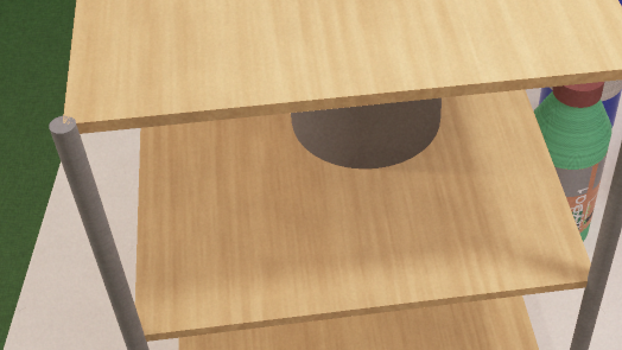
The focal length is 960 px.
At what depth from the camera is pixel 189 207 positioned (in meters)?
0.507

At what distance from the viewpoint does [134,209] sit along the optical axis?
2.291 feet

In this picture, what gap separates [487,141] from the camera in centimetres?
52.9

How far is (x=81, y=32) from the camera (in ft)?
1.294

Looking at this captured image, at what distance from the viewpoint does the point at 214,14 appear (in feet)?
1.308

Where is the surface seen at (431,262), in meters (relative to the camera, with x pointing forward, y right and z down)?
(0.471, 0.059, 0.043)

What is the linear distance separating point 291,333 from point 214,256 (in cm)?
14.3

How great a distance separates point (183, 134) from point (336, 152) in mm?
91

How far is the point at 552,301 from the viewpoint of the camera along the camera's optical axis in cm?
61.8

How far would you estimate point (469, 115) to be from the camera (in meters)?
0.544

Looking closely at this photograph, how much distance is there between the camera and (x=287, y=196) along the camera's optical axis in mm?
508

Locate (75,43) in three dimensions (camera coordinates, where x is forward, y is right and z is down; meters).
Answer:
(0.390, -0.092, -0.052)

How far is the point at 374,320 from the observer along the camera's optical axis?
0.610m

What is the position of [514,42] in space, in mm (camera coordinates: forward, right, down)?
(377, 80, -53)
